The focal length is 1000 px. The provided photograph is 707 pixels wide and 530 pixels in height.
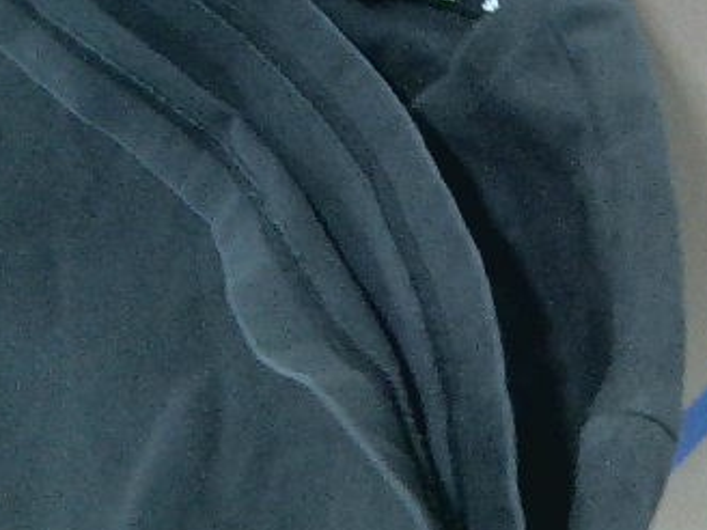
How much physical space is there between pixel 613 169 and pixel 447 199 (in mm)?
43

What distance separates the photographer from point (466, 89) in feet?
0.902

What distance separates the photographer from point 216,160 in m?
0.292

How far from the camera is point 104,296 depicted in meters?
0.312

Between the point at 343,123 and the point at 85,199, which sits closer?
the point at 343,123

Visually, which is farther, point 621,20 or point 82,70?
point 82,70

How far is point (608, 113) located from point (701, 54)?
0.043 m

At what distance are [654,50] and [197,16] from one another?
5.17 inches

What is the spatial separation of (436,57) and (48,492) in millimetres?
174

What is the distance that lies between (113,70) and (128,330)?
0.077 meters

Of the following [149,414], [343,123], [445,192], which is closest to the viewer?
[445,192]

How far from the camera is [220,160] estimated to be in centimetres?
29.1

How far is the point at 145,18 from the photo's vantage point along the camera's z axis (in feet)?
0.985

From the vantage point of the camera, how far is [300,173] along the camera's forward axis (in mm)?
279

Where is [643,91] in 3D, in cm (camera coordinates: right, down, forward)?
(7.5, -4.5, 25.3)

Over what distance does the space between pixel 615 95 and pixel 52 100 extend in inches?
6.66

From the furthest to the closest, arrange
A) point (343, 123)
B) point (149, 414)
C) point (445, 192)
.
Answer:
point (149, 414) → point (343, 123) → point (445, 192)

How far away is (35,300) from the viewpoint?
318mm

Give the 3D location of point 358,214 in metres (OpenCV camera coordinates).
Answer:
(0.002, -0.013, 0.265)

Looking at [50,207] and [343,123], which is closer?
[343,123]

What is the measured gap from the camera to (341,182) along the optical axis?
0.886ft

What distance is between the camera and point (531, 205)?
0.857 ft

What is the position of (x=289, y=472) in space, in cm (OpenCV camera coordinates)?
(-1.8, 5.9, 28.4)
